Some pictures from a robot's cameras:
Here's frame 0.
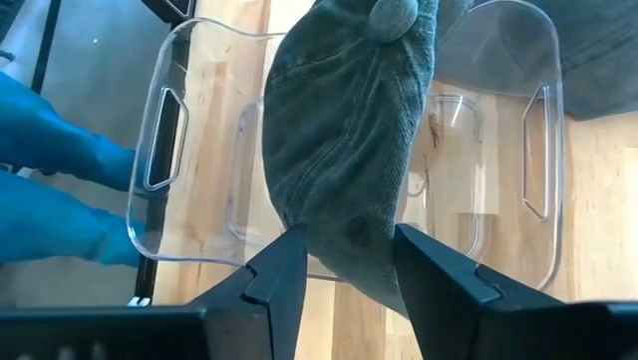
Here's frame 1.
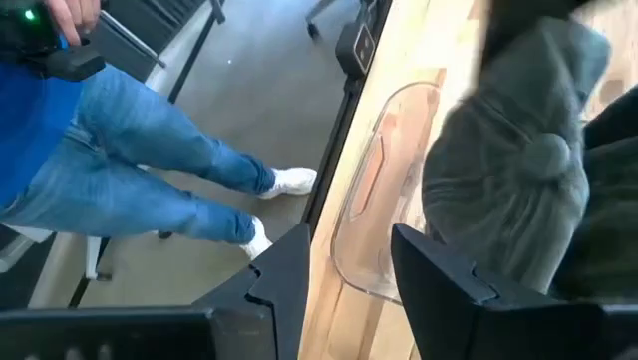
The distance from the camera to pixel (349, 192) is 36.7 cm.
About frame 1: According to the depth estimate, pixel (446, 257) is 7.8 cm from the camera.
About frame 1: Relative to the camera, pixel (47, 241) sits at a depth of 172.0 cm.
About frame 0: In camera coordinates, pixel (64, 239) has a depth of 76.1 cm.
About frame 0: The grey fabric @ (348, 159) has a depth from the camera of 11.6 cm.
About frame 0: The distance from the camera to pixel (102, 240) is 84.3 cm.
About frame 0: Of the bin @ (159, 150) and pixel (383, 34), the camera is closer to pixel (383, 34).
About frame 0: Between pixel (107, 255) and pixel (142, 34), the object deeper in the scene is pixel (142, 34).
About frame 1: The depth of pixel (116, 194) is 75.8 cm.
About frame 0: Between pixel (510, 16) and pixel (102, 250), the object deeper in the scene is pixel (102, 250).
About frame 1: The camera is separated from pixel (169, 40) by 206.5 cm.
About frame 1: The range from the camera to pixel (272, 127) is 154.4 cm.
